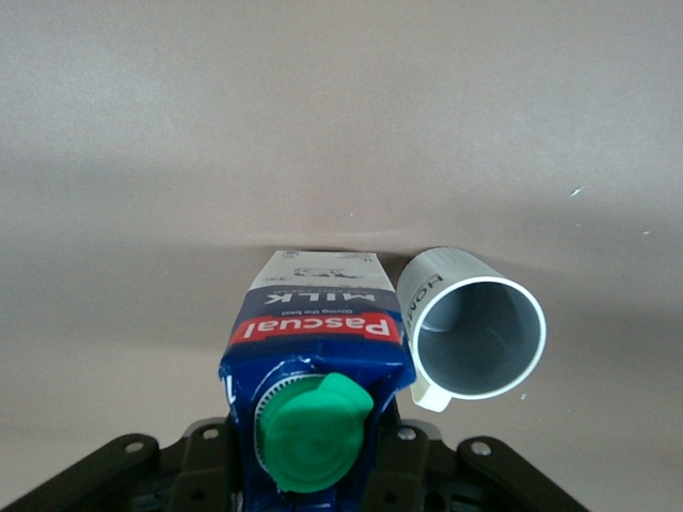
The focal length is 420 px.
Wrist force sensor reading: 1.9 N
**Let me know the depth of the milk @ 315,341. I need it in meters. Leave out the unit.**
0.130

**What's the camera depth reading for pixel 526,226, in meters? Leave out the unit.**
0.332

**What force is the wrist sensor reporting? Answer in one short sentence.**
The wrist sensor is reporting a force of 1.9 N.

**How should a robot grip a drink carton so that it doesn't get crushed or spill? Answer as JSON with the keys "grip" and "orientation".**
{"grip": "gentle, on opposite sides", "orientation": "upright"}

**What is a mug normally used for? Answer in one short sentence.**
It is used for drinking hot beverages such as coffee or tea.

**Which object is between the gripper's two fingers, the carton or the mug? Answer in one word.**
Carton

**What is the depth value of the cup @ 475,336, in meters? Leave out the unit.**
0.319

